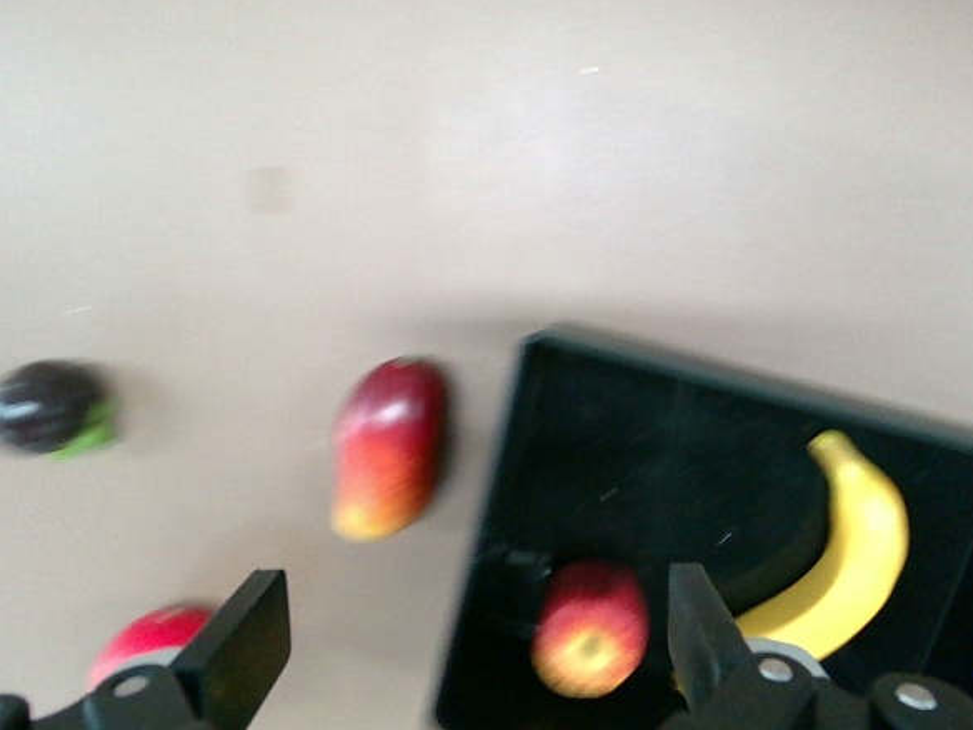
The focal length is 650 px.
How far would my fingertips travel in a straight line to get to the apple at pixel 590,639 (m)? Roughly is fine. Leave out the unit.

0.26

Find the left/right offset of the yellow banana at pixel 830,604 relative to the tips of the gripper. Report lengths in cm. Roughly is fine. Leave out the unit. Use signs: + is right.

19

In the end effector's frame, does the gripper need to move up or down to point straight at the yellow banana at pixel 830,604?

down

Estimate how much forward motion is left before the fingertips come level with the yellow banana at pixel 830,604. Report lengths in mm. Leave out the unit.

206

